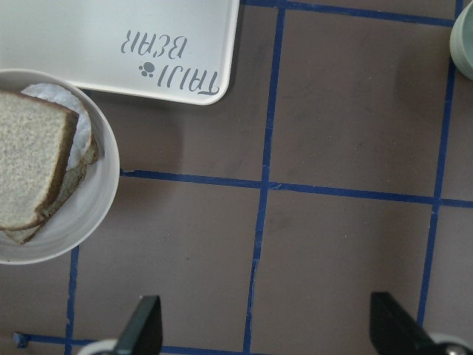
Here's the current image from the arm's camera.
**Question:** How big a vertical shift, in the end effector's frame, aims the gripper at the bread seen at (37, 126)?
**Answer:** 3.5in up

**Question:** How far is the bread seen at (37, 126) in front of your fingers, counting only the gripper's forward direction?
**Answer:** 7.3in

**Question:** Tell me how much farther the gripper must advance to line up with the plate seen at (83, 212).
**Answer:** 9.8in

**Question:** Would you say the bread seen at (37, 126) is left or right of the gripper?
**Answer:** left

**Question:** right of the claw: the plate seen at (83, 212)?
**Answer:** no

